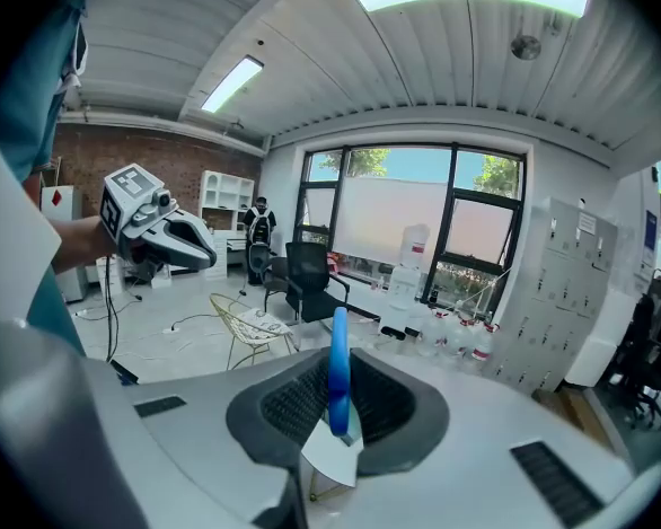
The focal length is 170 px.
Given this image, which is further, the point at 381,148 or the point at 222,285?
the point at 222,285

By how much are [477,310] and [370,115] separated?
332.0cm

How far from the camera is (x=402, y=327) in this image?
1.880 metres

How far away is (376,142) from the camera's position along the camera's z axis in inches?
96.34

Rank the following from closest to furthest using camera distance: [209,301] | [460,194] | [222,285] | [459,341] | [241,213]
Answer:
[459,341] → [460,194] → [209,301] → [222,285] → [241,213]

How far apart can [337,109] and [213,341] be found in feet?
11.797

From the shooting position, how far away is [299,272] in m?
1.822

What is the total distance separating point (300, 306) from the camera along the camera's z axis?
150.1 centimetres

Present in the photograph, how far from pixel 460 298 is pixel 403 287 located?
1.051 m

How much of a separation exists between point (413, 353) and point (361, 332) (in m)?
0.711

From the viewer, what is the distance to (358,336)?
80.42 inches

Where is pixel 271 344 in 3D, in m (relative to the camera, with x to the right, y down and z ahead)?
(-0.635, 0.851, 1.676)

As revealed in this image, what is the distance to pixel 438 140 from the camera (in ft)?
6.106

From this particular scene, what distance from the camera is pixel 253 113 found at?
7.429ft

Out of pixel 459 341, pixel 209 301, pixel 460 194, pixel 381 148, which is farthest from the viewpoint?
pixel 381 148

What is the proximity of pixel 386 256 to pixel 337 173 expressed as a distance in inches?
71.63

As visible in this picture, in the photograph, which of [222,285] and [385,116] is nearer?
[385,116]

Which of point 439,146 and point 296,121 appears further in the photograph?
point 296,121

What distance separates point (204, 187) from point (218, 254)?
4.281ft

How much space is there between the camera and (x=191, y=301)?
204.5 centimetres

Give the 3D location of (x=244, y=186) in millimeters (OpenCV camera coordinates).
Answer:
(-1898, -1680, 3309)

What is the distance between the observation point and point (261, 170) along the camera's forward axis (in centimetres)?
369.7

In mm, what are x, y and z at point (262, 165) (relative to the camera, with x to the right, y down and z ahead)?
(-1692, -2406, 3654)
